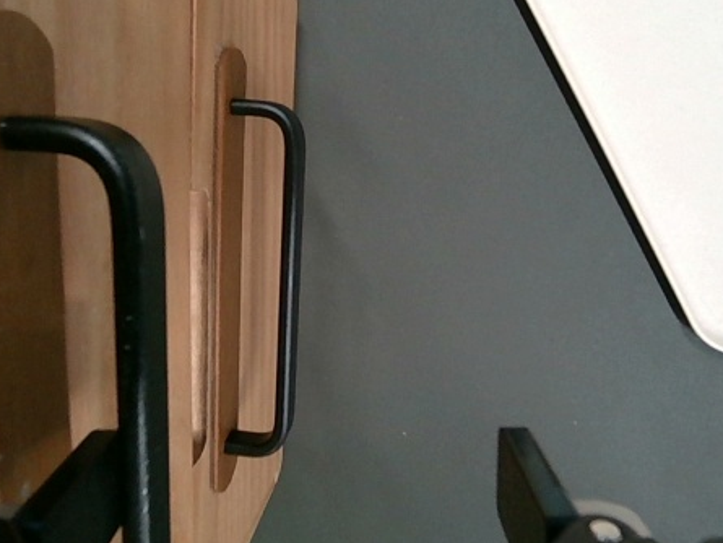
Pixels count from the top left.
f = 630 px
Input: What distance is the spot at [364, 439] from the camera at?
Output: Approx. 17.8 in.
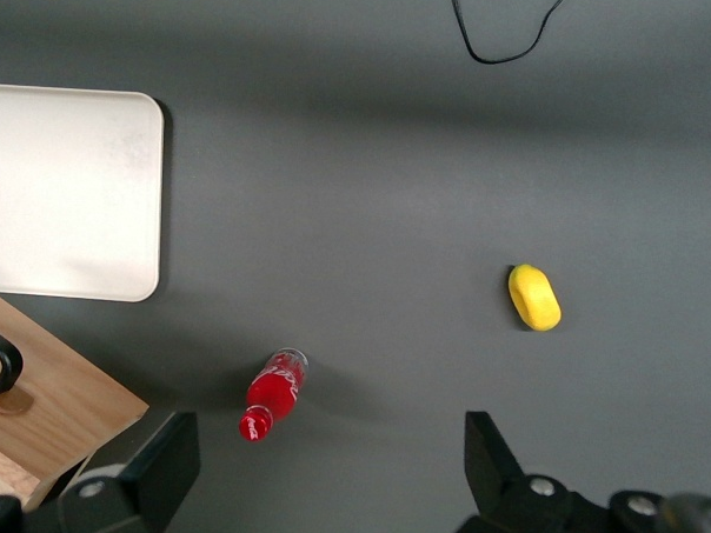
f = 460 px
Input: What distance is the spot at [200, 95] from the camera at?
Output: Approx. 22.8 in.
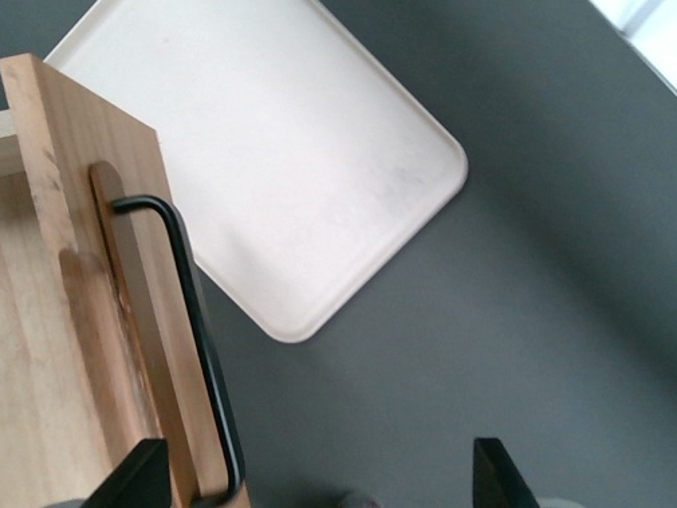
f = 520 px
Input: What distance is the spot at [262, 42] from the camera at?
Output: Approx. 20.5 in.
